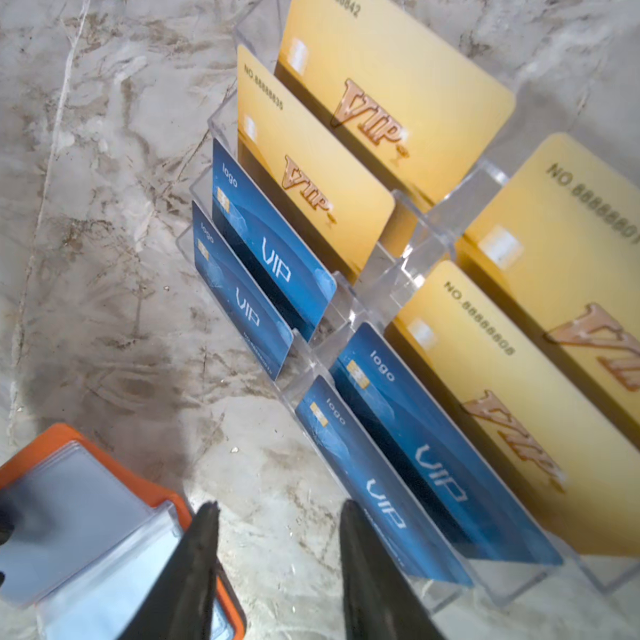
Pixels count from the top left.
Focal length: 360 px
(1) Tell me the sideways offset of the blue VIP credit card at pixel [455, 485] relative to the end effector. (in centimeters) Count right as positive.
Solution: +6.1
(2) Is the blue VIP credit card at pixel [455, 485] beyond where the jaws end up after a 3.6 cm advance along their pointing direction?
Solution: No
